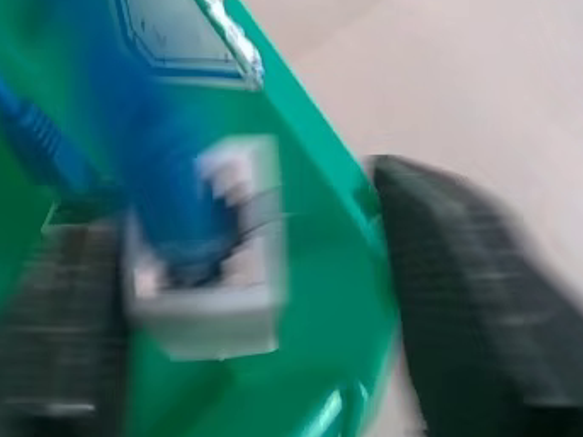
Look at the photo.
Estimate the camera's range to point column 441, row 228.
7.8 cm

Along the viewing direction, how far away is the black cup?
This image doesn't seem to have a black cup in it.

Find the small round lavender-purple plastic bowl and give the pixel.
I can't find the small round lavender-purple plastic bowl in this picture.

